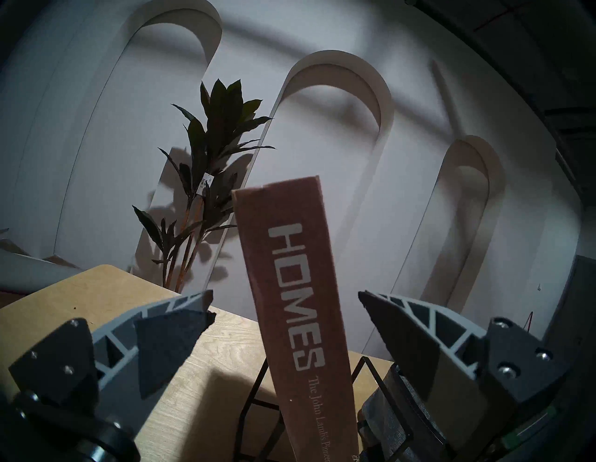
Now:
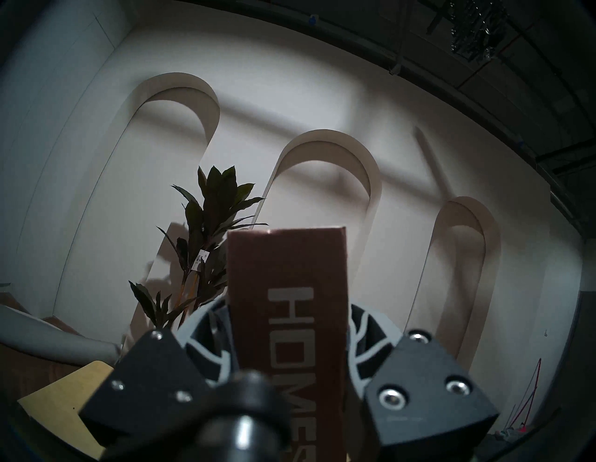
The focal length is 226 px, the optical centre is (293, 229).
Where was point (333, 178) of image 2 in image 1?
[342, 106]
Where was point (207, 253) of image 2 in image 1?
[211, 178]
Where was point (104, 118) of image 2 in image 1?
[101, 46]
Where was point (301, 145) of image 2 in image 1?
[310, 67]
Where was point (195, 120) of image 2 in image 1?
[194, 41]
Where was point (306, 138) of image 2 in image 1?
[315, 60]
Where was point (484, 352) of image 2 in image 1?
[478, 293]
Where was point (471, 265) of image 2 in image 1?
[473, 208]
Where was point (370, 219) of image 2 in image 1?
[379, 151]
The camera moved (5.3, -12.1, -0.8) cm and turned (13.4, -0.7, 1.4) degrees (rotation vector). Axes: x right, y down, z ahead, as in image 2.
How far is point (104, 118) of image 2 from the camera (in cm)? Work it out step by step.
In image 1: (101, 46)
Lens distortion: too large to triangulate
Depth ≈ 142.9 cm
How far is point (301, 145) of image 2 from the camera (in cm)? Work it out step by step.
In image 1: (310, 67)
Lens distortion: too large to triangulate
Depth ≈ 181.0 cm
